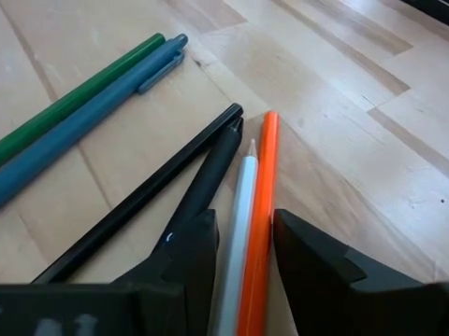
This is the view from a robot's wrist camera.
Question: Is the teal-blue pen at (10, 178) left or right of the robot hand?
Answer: left

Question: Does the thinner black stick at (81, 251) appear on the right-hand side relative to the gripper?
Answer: no

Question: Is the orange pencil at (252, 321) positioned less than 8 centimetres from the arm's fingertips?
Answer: yes

